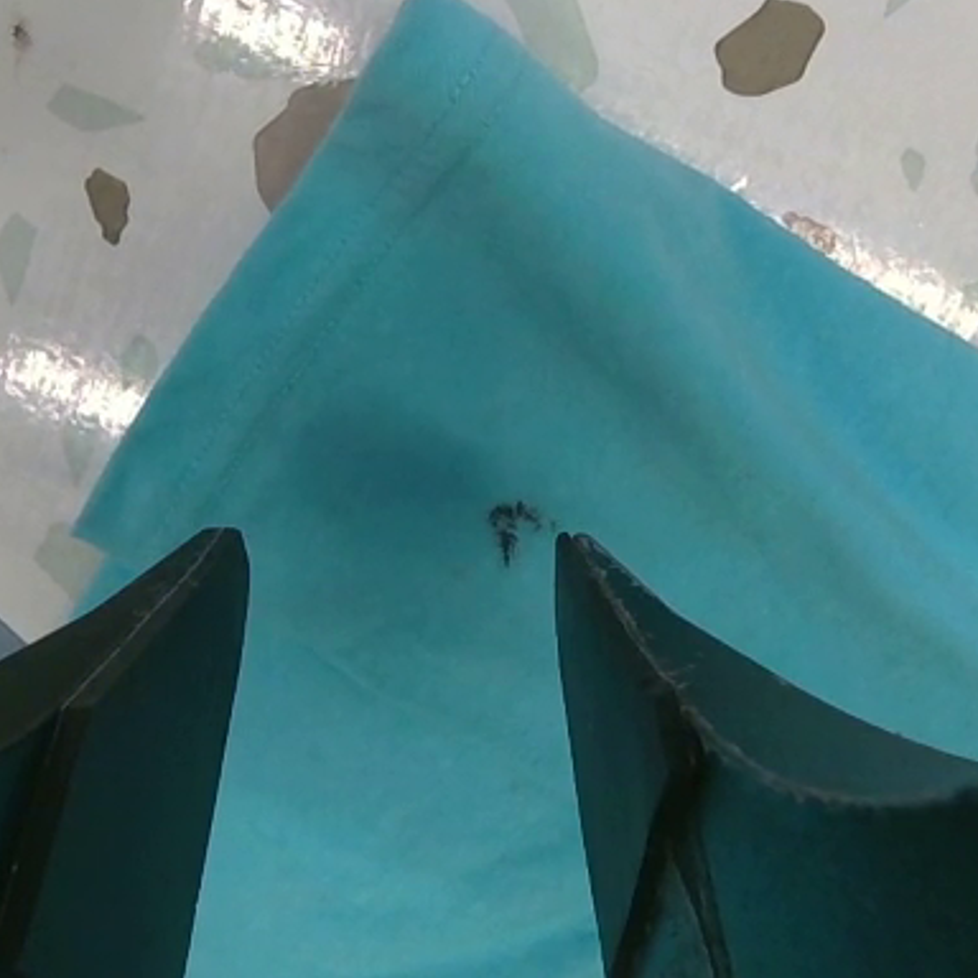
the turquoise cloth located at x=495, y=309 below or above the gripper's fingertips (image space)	Above
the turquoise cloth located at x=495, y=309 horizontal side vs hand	Right
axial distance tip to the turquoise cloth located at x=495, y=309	0.046 m
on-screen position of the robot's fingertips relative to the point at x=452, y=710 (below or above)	Above
